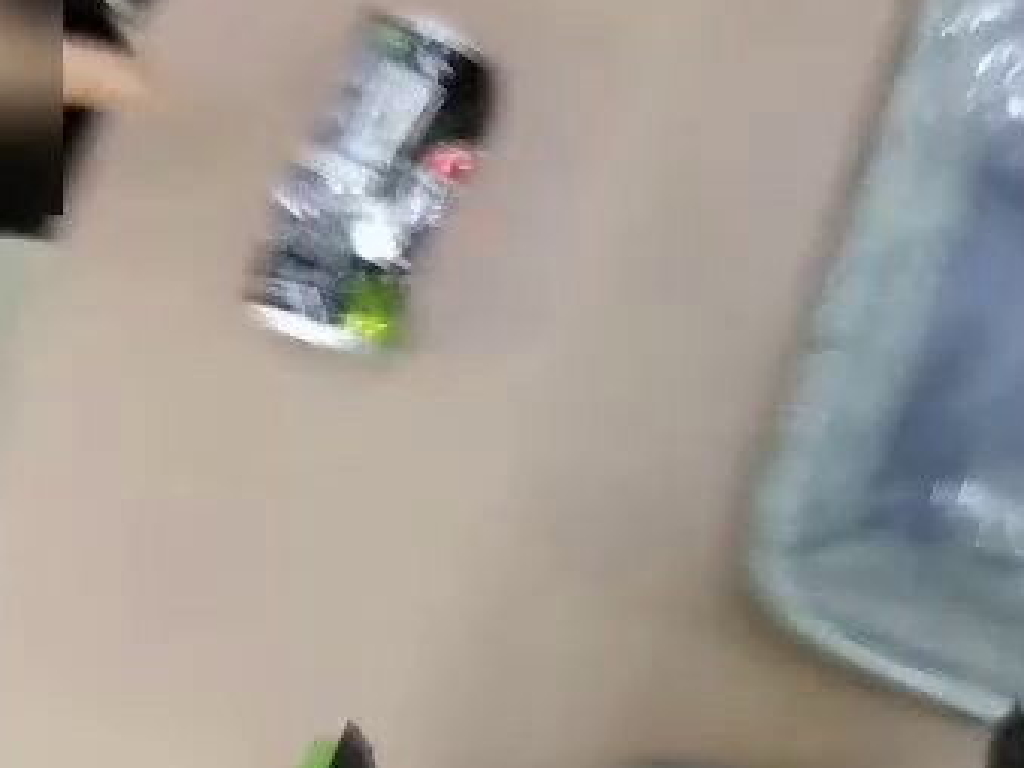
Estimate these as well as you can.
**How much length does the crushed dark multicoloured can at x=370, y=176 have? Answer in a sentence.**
That's around 11.2 cm.

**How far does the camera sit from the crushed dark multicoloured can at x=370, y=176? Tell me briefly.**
Maybe 34.2 cm.

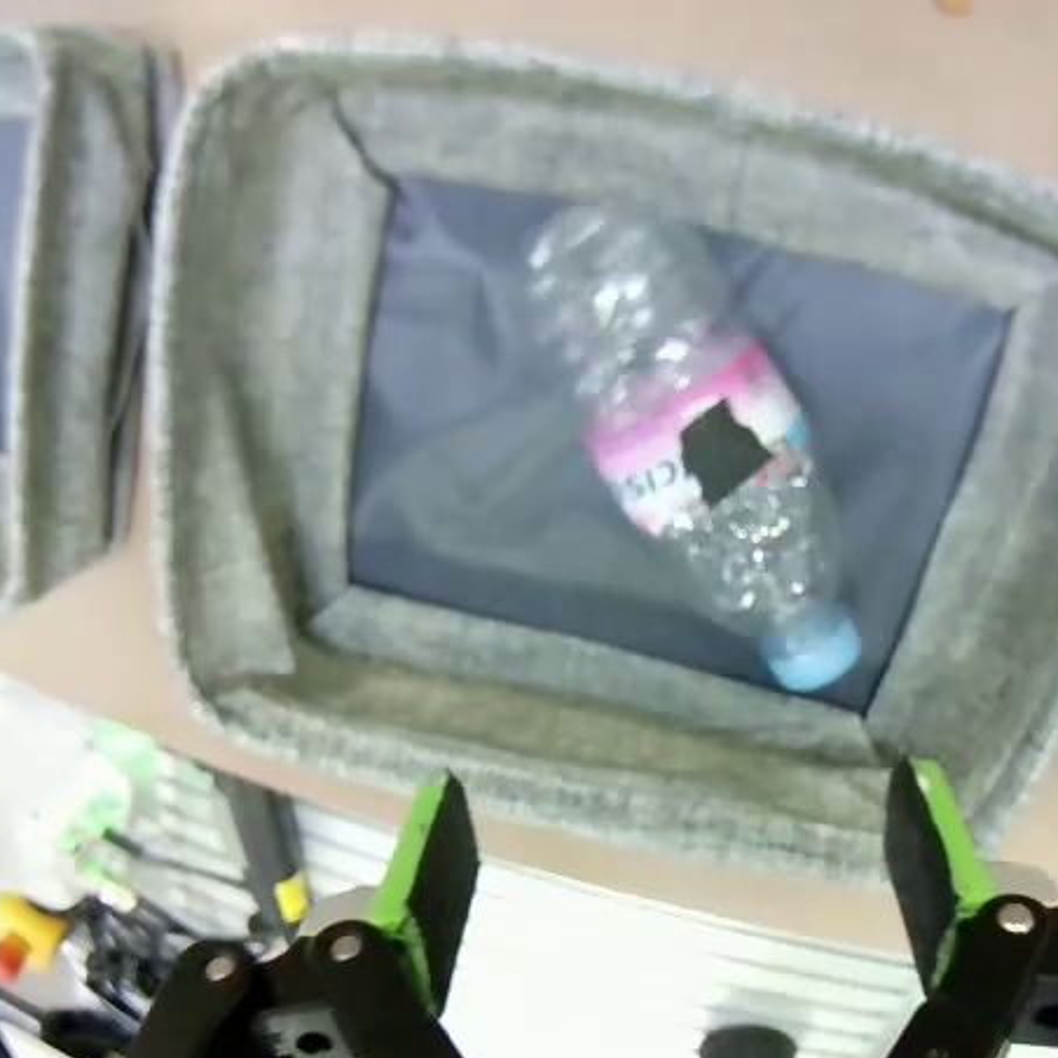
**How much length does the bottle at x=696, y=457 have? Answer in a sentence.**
That's around 17.3 cm.

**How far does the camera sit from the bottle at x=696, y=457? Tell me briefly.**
Maybe 24.1 cm.

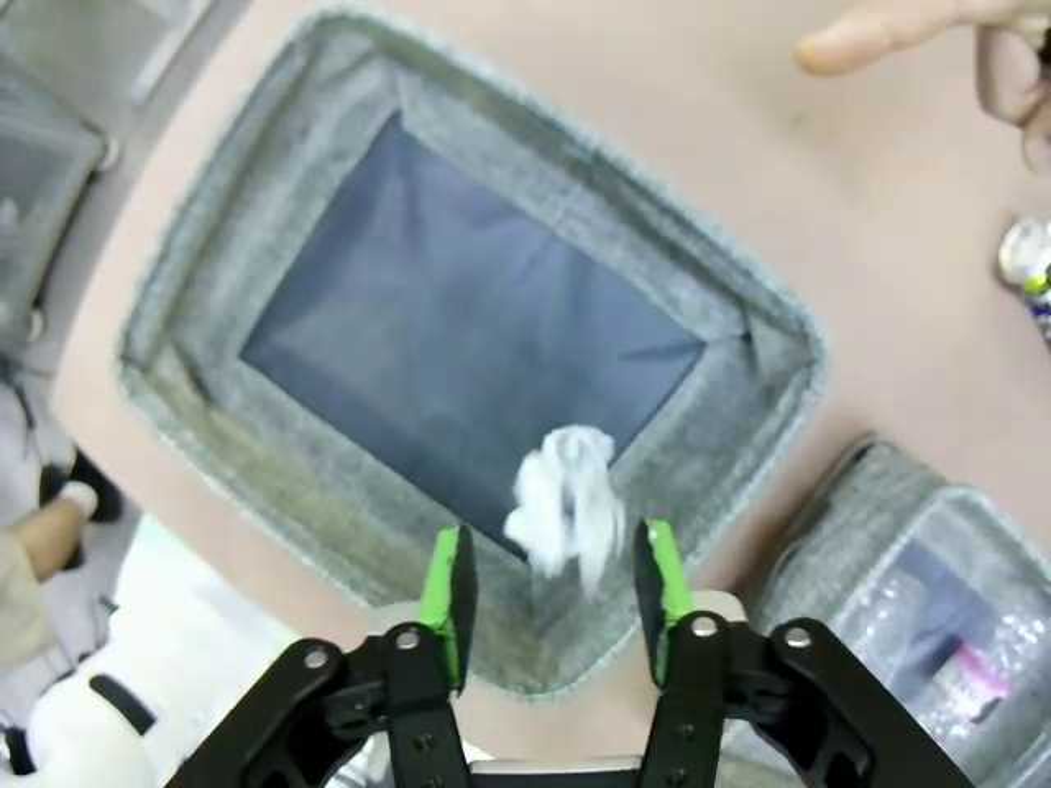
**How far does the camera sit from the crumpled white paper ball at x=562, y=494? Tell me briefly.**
Maybe 29.8 cm.

